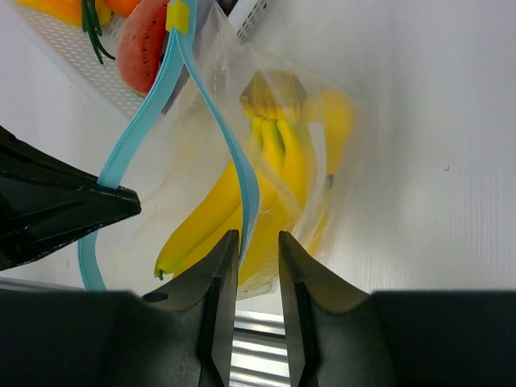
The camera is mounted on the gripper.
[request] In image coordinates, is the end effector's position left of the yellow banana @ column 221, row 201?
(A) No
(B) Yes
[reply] (A)
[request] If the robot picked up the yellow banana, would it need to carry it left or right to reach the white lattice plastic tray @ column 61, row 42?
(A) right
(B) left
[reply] (B)
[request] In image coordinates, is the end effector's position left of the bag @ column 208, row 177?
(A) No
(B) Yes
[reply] (A)
